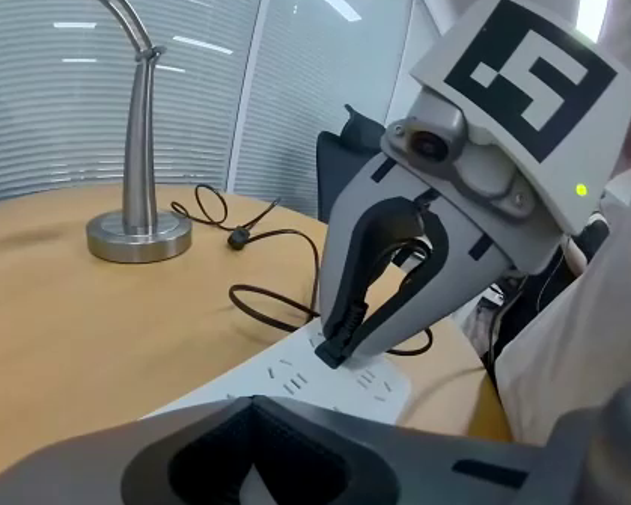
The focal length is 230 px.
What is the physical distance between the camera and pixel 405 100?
159.0cm

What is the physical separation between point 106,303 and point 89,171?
0.618 meters

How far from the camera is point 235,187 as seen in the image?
0.883 metres

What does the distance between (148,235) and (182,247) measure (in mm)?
49

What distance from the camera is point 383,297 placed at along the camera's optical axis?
33.1 centimetres

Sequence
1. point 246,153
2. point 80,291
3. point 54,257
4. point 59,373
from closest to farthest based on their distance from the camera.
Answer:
point 59,373, point 80,291, point 54,257, point 246,153

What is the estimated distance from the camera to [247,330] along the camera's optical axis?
18.3 cm

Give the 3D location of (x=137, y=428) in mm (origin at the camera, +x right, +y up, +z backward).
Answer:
(-54, -57, -44)

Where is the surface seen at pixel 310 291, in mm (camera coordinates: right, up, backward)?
(-5, -48, -281)

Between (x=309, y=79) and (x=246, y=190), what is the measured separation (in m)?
0.572

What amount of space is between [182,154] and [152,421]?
32.44 inches

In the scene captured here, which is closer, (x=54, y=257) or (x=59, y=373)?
(x=59, y=373)

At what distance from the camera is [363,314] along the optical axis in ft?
0.455

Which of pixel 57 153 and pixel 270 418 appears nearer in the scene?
pixel 270 418

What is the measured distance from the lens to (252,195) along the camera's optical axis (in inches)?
37.97

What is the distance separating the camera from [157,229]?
0.796 feet

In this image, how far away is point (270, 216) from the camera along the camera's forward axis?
1.833 feet
